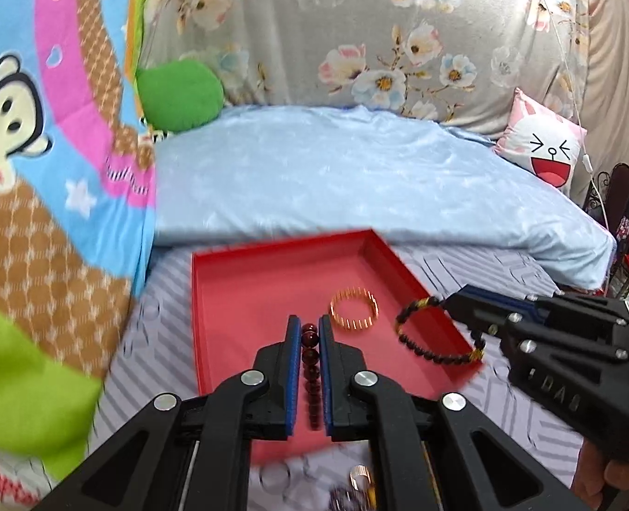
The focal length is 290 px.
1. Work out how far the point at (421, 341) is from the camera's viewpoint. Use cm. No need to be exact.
about 30 centimeters
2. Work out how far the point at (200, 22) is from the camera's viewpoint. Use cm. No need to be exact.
about 71 centimeters
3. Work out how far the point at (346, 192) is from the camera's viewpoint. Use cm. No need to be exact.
about 49 centimeters
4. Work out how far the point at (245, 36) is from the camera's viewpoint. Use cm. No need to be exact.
about 78 centimeters
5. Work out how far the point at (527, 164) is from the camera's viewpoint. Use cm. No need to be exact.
about 84 centimeters
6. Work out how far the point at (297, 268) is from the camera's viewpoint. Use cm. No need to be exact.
about 38 centimeters
